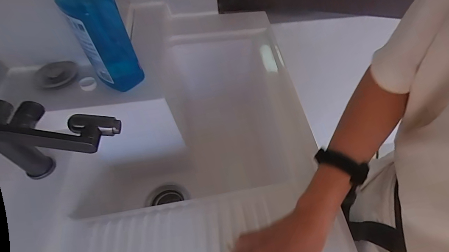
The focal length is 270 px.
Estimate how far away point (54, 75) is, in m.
0.556
